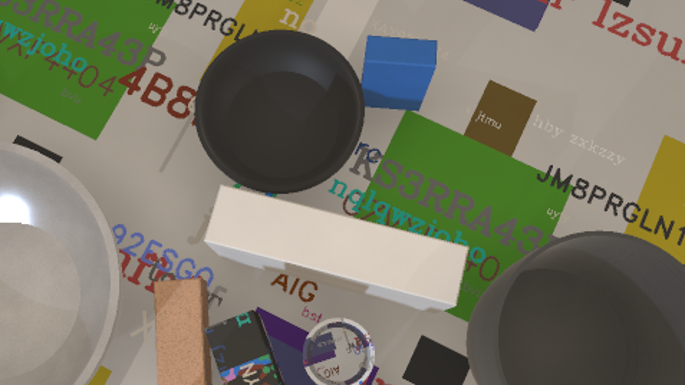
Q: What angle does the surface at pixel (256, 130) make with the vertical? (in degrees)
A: roughly 90 deg
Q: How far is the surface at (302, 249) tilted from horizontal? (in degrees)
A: roughly 0 deg
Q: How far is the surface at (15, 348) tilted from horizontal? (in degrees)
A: roughly 0 deg
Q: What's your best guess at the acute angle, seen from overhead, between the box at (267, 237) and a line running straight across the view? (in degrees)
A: roughly 14 deg
